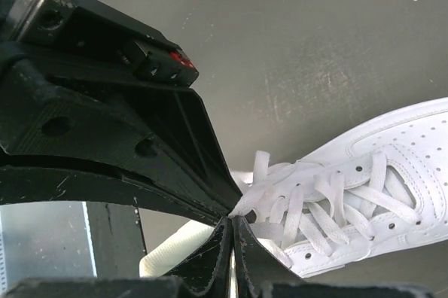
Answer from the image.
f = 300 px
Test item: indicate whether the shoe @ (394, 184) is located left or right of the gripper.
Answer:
Right
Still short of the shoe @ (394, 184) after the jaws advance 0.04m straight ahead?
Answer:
Nope
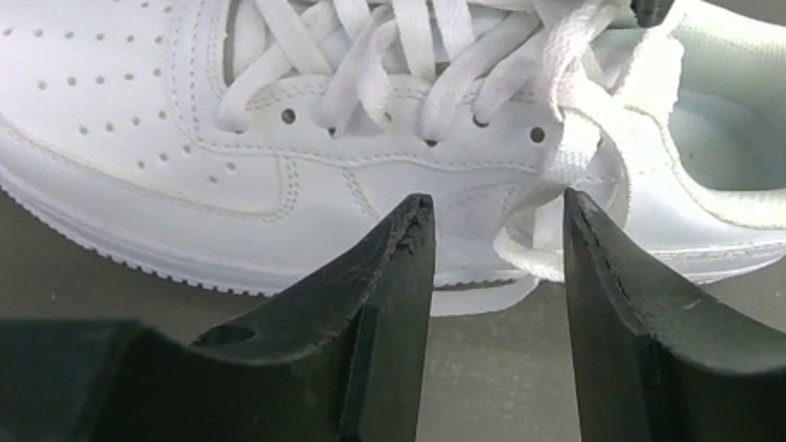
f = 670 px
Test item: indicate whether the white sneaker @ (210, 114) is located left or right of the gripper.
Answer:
Left
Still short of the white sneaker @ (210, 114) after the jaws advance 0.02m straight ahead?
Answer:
Yep
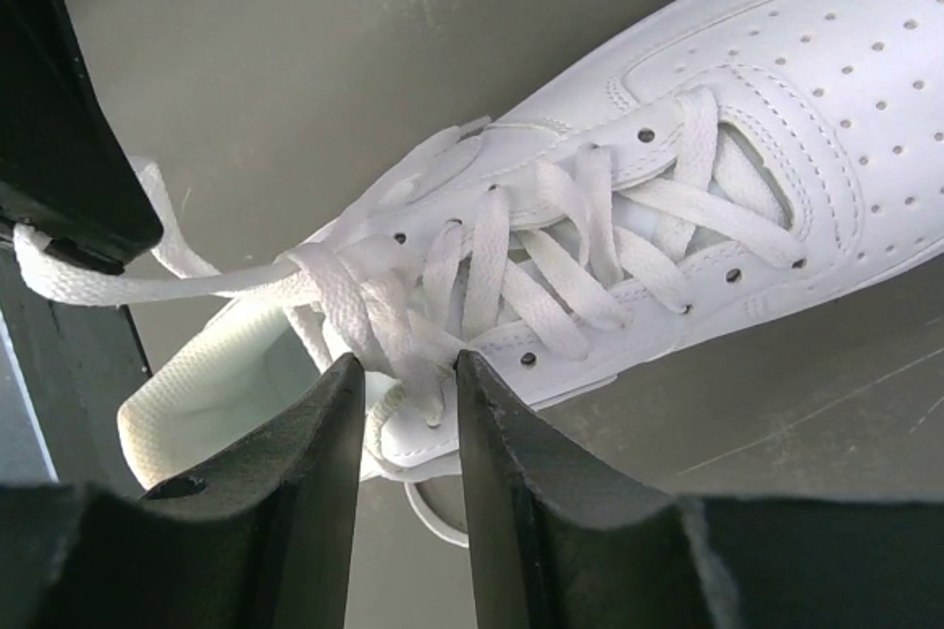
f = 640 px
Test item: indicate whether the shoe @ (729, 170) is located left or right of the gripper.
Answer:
Right
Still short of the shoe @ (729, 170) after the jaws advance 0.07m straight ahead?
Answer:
Nope
